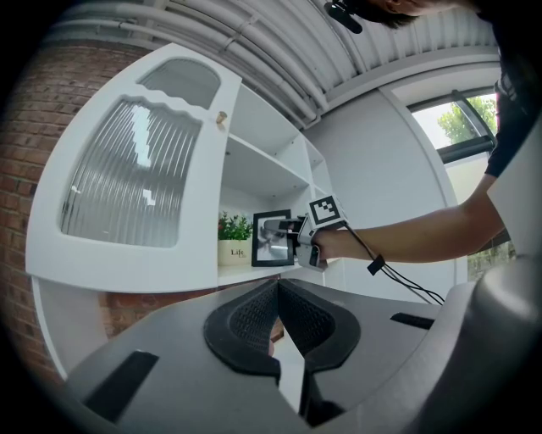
what is distance of the spot at pixel (247, 138) to the camera
In cm, please. Leave out the unit.
61.2
So how far away from us is the plant seen at (235, 238) in this picture? In cm, please. Leave out the unit.
41.4
In the actual world, the spot at pixel (308, 175) is how far from the plant seen at (235, 238)? In cm, please. Leave out the unit.
40.8
